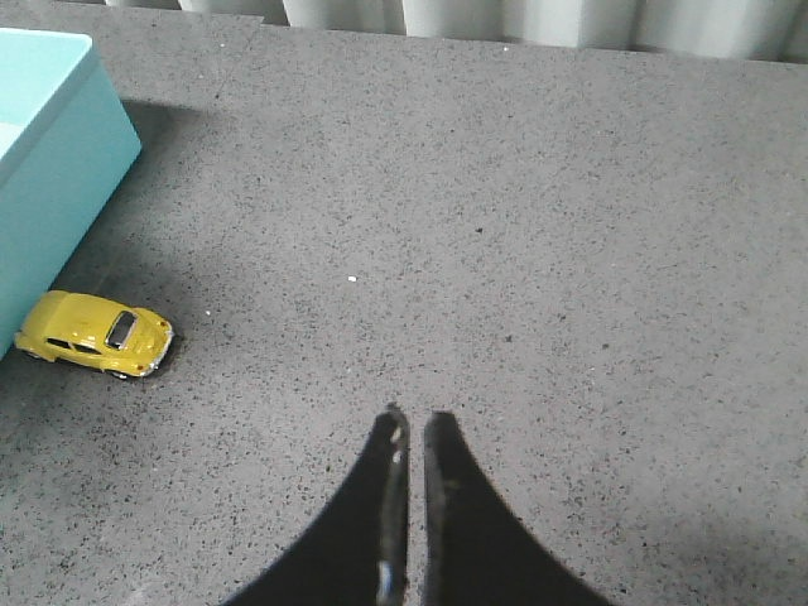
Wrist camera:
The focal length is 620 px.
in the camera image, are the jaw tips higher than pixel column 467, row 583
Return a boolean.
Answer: true
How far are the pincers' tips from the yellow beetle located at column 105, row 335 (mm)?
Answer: 341
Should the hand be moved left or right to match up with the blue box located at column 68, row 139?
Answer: left
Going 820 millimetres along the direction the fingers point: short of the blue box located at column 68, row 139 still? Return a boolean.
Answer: false
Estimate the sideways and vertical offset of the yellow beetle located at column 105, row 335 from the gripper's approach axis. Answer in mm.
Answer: 190 to the left and 96 down
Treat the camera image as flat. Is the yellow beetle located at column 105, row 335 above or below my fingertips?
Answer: above
